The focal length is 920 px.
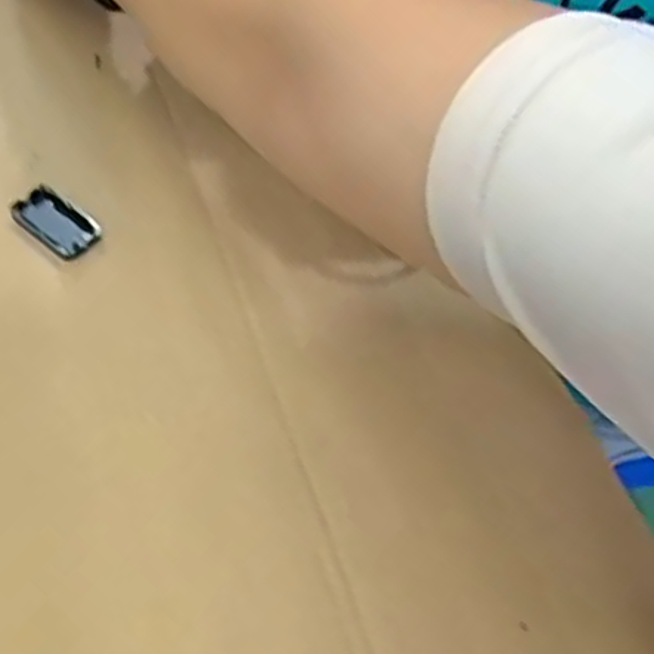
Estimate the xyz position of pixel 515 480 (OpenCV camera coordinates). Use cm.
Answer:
(6.8, 5.5, 34.1)

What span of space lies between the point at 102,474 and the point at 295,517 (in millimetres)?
75

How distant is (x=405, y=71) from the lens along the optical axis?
25.6cm

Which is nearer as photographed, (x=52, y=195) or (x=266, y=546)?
(x=266, y=546)

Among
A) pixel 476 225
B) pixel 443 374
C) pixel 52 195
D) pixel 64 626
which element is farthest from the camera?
pixel 52 195

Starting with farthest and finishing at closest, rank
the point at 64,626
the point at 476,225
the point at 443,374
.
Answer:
the point at 443,374 > the point at 64,626 > the point at 476,225

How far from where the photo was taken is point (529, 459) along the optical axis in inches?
13.51

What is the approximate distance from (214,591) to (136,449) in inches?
2.49

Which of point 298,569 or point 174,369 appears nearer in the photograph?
point 298,569

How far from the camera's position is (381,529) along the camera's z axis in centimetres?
33.5

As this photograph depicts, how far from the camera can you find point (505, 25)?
0.803 feet

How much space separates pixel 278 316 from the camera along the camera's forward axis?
382 millimetres

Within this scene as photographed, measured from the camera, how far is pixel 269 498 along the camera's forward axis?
0.340 metres

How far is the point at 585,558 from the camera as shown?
0.331 meters

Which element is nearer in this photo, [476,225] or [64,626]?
[476,225]

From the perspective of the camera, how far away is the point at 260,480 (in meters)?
0.344

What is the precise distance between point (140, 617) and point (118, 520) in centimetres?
3.6

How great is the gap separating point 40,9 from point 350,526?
1.092 ft

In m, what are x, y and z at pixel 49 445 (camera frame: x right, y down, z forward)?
(-0.107, 0.046, 0.350)

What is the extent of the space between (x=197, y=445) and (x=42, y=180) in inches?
6.29

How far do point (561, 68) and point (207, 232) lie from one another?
225 millimetres

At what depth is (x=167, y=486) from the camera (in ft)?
1.121

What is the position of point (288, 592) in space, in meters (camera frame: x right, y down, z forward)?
(-0.014, 0.092, 0.322)
